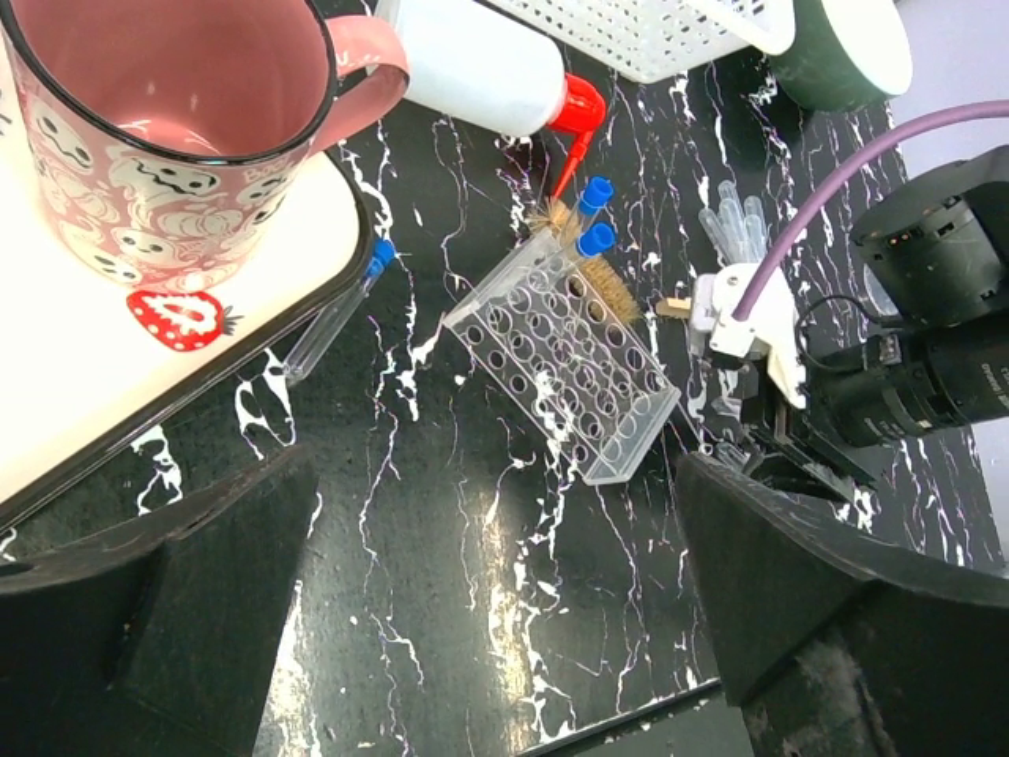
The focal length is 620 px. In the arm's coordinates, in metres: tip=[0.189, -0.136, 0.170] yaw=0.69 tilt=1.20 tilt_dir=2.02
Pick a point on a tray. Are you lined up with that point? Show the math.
Tray: pixel (89, 379)
Where the gripper would land if lowered straight down: (316, 503)
Error right in the image ≈ -0.096 m
Error up in the image ≈ 0.044 m
Image right, in the arm's axes = (cos(yaw), sin(yaw)) = (cos(0.69), sin(0.69)) = (0.771, 0.637)
Image up, in the arm's axes = (-sin(yaw), cos(yaw)) = (-0.637, 0.771)
Move = error right · image right + error up · image up = -0.096 · (0.771, 0.637) + 0.044 · (-0.637, 0.771) = (-0.102, -0.027) m
New position = tip + move = (0.189, -0.136) + (-0.102, -0.027) = (0.087, -0.163) m
Length of the move = √((-0.102)² + (-0.027)²) = 0.106 m
Lined up (within 0.02 m)? 0.106 ≥ 0.02, so no
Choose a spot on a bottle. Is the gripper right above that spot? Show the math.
Bottle: pixel (489, 71)
Where the gripper would land if lowered straight down: (316, 503)
Error right in the image ≈ 0.061 m
Error up in the image ≈ 0.235 m
Image right, in the arm's axes = (cos(yaw), sin(yaw)) = (cos(0.69), sin(0.69)) = (0.771, 0.637)
Image up, in the arm's axes = (-sin(yaw), cos(yaw)) = (-0.637, 0.771)
Move = error right · image right + error up · image up = 0.061 · (0.771, 0.637) + 0.235 · (-0.637, 0.771) = (-0.103, 0.220) m
New position = tip + move = (0.189, -0.136) + (-0.103, 0.220) = (0.086, 0.084) m
Length of the move = √((-0.103)² + 0.220²) = 0.243 m
Lined up (within 0.02 m)? 0.243 ≥ 0.02, so no
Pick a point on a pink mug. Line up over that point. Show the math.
Pink mug: pixel (177, 114)
Where the gripper would land if lowered straight down: (316, 503)
Error right in the image ≈ -0.082 m
Error up in the image ≈ 0.154 m
Image right, in the arm's axes = (cos(yaw), sin(yaw)) = (cos(0.69), sin(0.69)) = (0.771, 0.637)
Image up, in the arm's axes = (-sin(yaw), cos(yaw)) = (-0.637, 0.771)
Move = error right · image right + error up · image up = -0.082 · (0.771, 0.637) + 0.154 · (-0.637, 0.771) = (-0.161, 0.067) m
New position = tip + move = (0.189, -0.136) + (-0.161, 0.067) = (0.028, -0.069) m
Length of the move = √((-0.161)² + 0.067²) = 0.174 m
Lined up before moving (within 0.02 m)? 0.174 ≥ 0.02, so no
